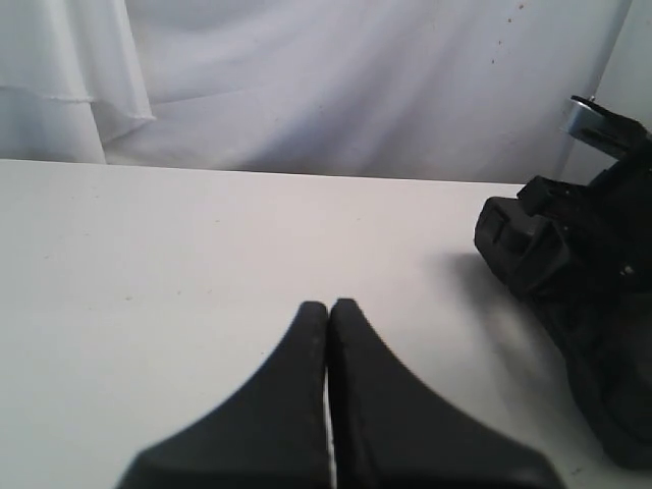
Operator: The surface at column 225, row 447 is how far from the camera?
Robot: 5.8 cm
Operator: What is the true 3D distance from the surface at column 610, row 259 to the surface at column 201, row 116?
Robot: 69.3 cm
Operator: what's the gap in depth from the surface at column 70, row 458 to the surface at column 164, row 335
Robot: 9.9 cm
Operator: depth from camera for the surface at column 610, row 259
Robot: 33.0 cm
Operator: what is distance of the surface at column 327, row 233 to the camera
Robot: 56.7 cm
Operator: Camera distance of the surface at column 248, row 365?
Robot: 38.4 cm
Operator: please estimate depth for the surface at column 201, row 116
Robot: 86.0 cm
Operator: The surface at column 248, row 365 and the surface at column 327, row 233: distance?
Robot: 21.5 cm
